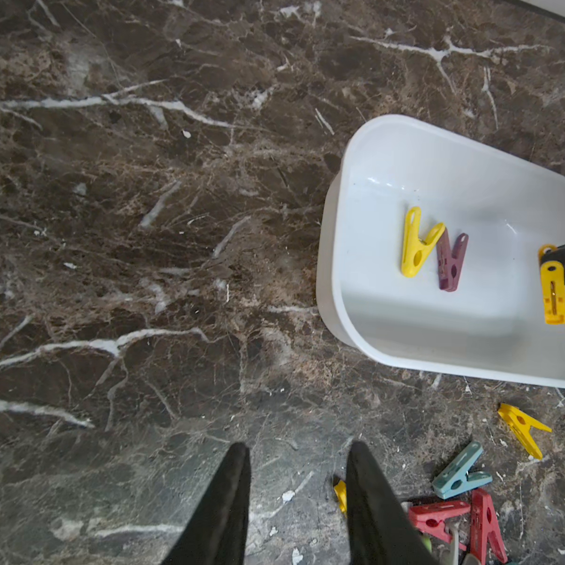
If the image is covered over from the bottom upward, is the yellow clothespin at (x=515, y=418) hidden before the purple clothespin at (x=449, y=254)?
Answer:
Yes
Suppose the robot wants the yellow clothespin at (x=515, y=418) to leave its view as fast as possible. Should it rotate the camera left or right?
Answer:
Left
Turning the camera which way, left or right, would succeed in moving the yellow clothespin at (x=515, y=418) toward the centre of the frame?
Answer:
Right
